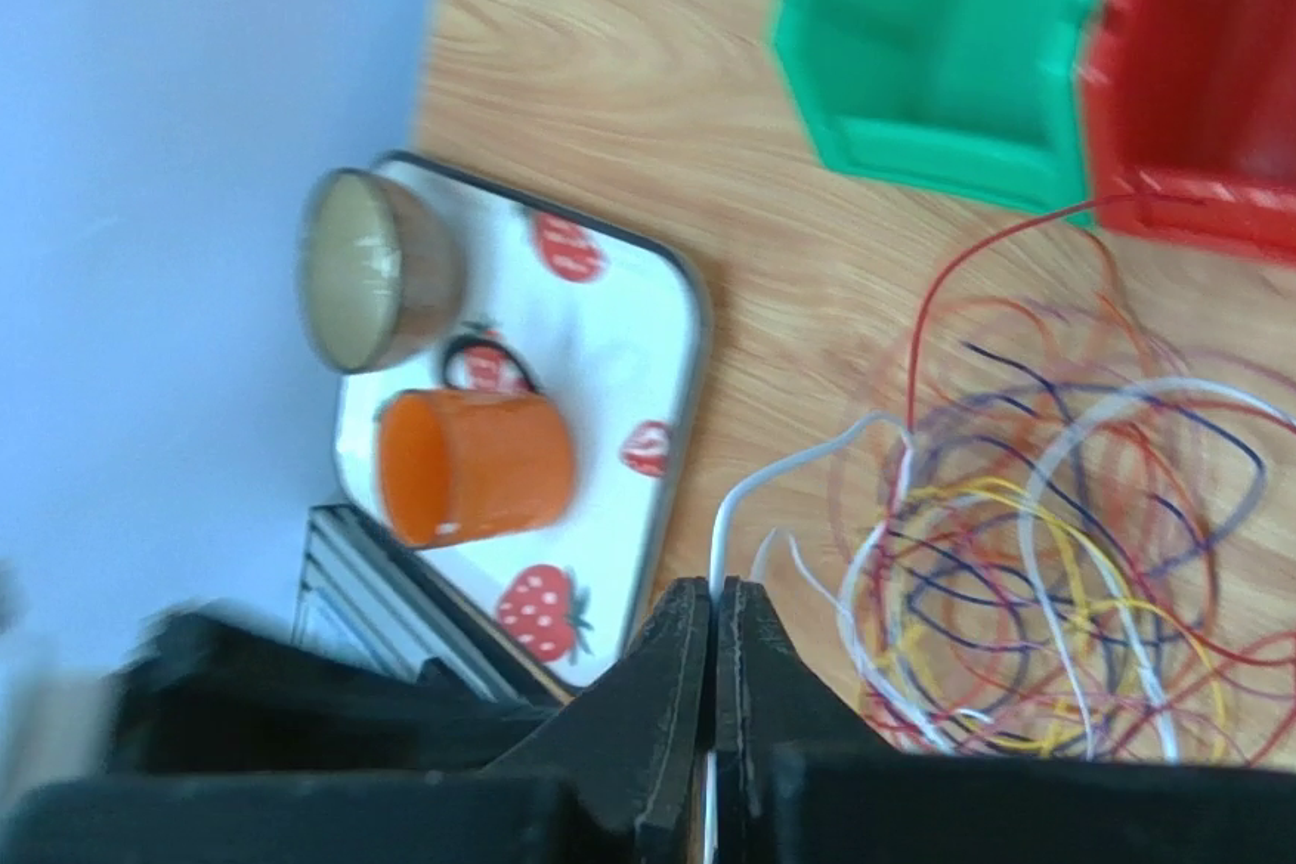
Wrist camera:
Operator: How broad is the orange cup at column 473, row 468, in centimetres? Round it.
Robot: 8 cm
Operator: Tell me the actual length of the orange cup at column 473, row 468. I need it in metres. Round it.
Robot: 0.12 m
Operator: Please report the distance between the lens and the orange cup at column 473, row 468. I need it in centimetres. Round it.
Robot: 51 cm
